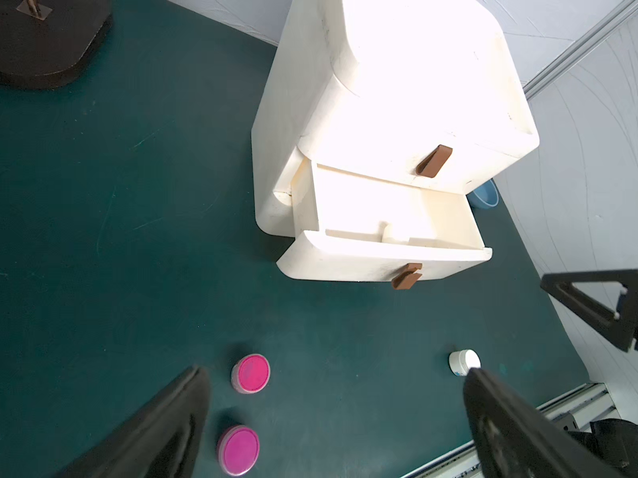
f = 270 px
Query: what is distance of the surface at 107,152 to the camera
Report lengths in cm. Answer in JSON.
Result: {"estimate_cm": 33.0}
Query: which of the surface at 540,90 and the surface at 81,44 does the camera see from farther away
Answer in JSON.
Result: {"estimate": "surface at 540,90"}
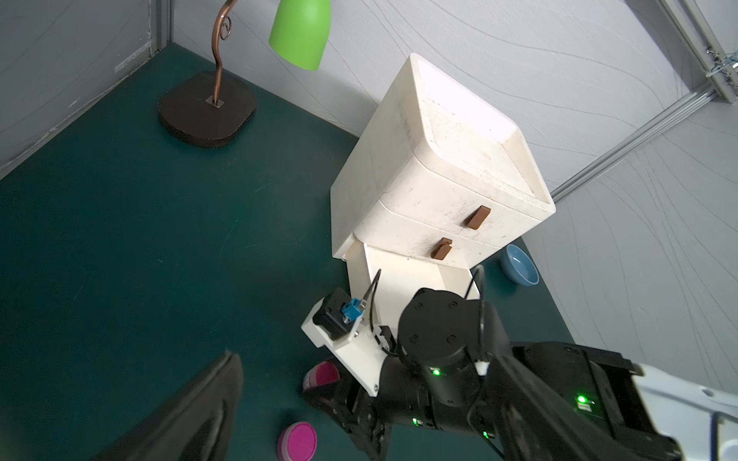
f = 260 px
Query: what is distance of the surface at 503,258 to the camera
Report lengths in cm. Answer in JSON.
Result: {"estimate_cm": 69.2}
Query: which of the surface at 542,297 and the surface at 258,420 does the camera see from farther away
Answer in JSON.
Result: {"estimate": "surface at 542,297"}
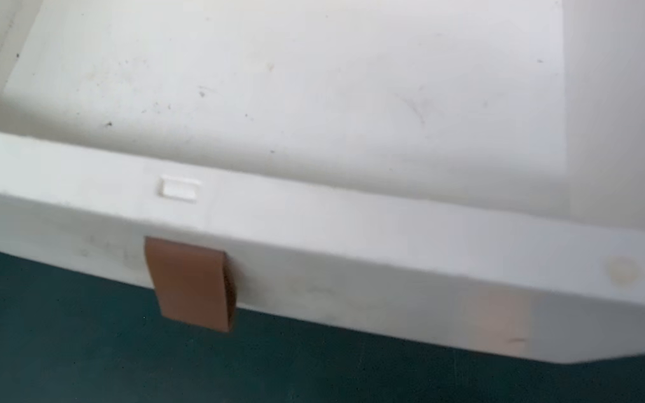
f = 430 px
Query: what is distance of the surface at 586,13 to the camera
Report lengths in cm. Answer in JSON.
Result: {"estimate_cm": 19.2}
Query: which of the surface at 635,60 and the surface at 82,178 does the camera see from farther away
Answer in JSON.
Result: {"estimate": "surface at 635,60"}
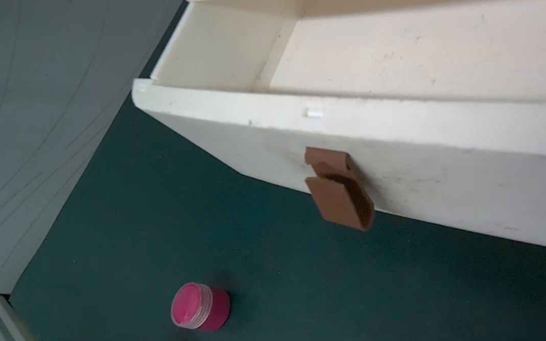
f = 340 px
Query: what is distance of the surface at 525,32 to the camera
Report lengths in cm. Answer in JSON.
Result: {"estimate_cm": 15.5}
